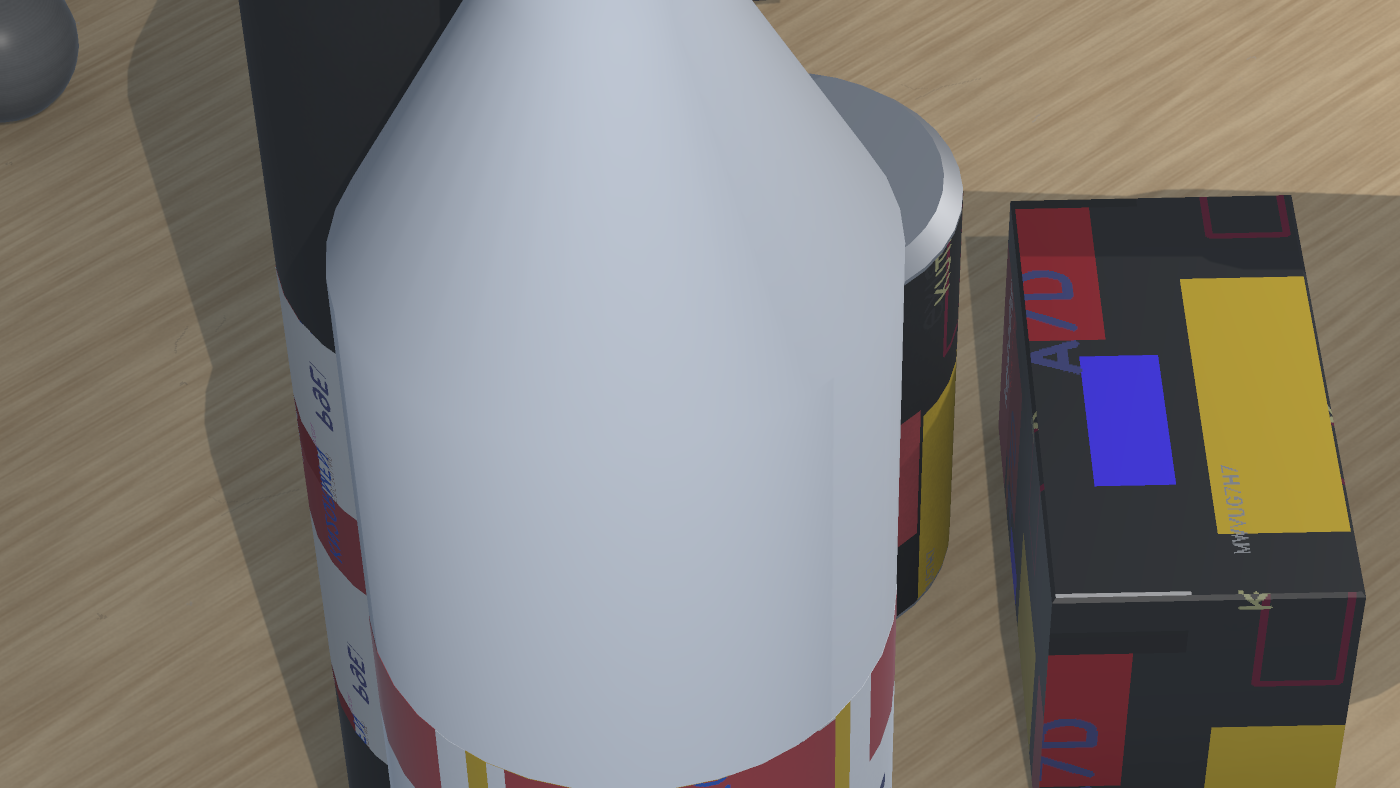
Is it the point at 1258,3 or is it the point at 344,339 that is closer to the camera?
the point at 344,339

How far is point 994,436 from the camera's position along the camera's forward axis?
846 millimetres

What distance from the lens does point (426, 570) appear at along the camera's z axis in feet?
1.82

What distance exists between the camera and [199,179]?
3.005 feet

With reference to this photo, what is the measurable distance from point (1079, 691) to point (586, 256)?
0.25 m

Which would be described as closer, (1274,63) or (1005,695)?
(1005,695)

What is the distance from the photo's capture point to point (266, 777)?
0.78 metres

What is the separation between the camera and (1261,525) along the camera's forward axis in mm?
726

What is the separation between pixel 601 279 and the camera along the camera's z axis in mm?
513

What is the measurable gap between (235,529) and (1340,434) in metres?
0.26

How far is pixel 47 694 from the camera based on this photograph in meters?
0.80

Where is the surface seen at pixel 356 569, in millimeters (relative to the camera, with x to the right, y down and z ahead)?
(-65, 33, 689)

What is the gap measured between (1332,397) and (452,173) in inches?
15.07

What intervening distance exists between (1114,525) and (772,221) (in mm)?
225

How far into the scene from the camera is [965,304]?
2.880 feet

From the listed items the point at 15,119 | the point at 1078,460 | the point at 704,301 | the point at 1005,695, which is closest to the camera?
the point at 704,301

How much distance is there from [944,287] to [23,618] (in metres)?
0.22

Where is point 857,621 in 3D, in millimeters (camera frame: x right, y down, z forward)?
(25, 36, 576)

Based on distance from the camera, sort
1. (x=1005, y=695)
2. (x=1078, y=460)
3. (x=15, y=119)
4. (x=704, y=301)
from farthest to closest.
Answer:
(x=15, y=119), (x=1005, y=695), (x=1078, y=460), (x=704, y=301)

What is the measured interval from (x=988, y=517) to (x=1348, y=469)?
0.278 ft

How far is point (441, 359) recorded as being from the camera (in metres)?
0.53

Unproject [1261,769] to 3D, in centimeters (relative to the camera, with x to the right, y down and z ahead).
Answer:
(11.6, 7.8, 75.0)

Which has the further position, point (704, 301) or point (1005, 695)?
point (1005, 695)
